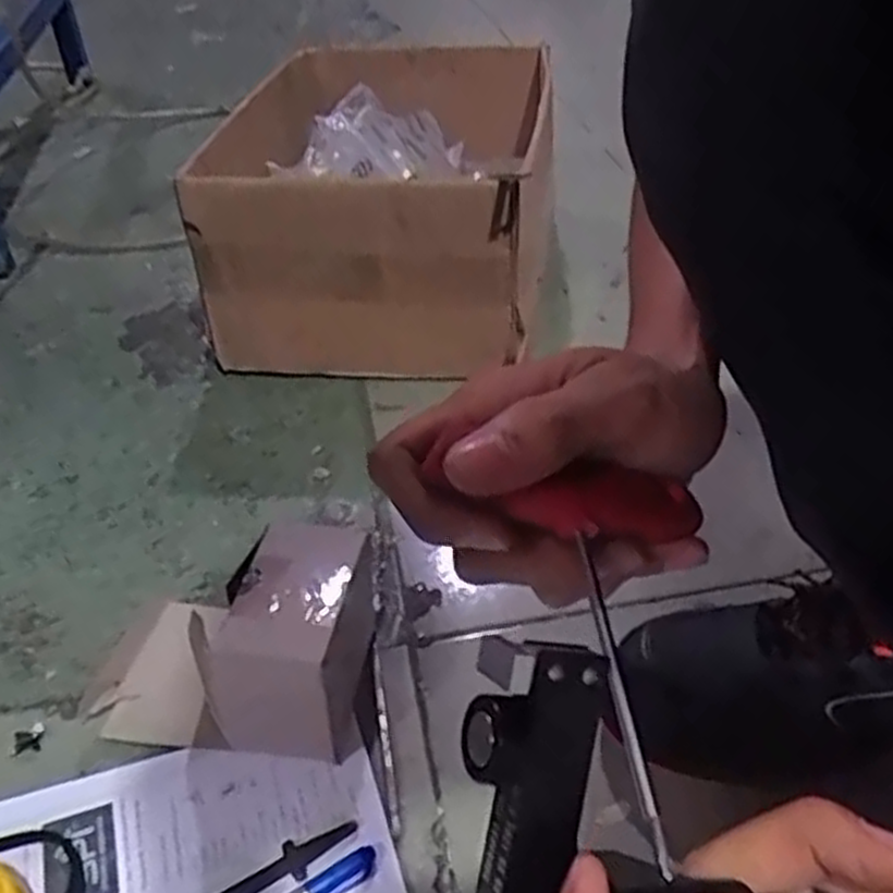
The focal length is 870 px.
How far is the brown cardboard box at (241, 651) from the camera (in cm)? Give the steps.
Opposite edges: (101, 696), (356, 696)
Physical span ~ 16.1 cm
Apparent span = 356 - 101 = 255 px
Distance = focal length * physical span / apparent span = 870 * 16.1 / 255 = 54.9 cm
